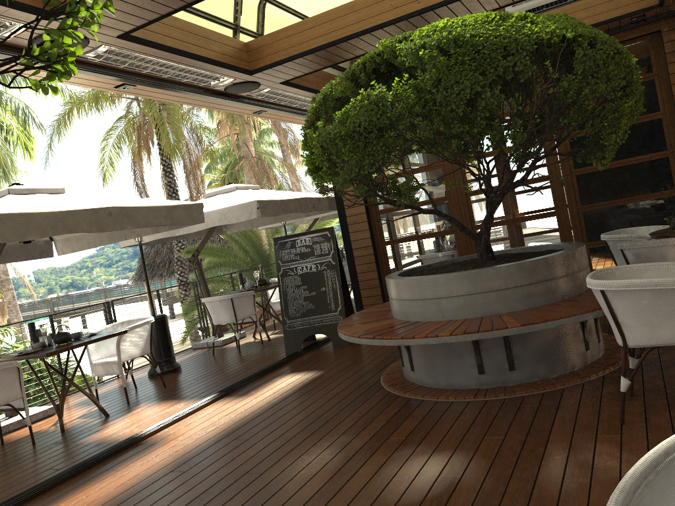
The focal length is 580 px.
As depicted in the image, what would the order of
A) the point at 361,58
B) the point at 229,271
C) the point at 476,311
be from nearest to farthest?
the point at 476,311 → the point at 361,58 → the point at 229,271

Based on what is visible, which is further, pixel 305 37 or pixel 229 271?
pixel 229 271

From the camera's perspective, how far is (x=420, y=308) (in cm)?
435

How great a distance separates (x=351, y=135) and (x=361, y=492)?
2098 mm

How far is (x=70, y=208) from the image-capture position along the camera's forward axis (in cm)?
465

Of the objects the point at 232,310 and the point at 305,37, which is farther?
the point at 232,310

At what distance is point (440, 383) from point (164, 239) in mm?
5782

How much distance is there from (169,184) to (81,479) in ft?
39.8

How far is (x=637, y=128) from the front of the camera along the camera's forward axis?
22.1ft

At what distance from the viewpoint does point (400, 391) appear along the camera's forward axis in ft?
14.6

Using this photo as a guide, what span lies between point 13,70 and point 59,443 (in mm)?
4673

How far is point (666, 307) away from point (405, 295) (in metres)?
1.93

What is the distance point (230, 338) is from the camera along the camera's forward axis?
870 centimetres

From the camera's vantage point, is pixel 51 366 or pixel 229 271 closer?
pixel 51 366

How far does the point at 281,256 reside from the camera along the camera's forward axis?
7102 millimetres

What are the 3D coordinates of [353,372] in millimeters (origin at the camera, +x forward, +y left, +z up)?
(5396, -149, -1208)

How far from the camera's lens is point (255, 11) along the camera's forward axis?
6017 millimetres

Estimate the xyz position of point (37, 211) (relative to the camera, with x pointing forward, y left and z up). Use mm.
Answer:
(4386, 2248, 230)

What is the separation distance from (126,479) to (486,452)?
2.23 meters

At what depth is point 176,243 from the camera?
15271 mm

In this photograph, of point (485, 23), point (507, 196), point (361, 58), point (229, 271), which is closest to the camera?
point (485, 23)

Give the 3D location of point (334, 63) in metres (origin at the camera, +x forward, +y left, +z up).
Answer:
(5.87, 0.03, 1.79)

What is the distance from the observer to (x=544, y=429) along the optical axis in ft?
10.6
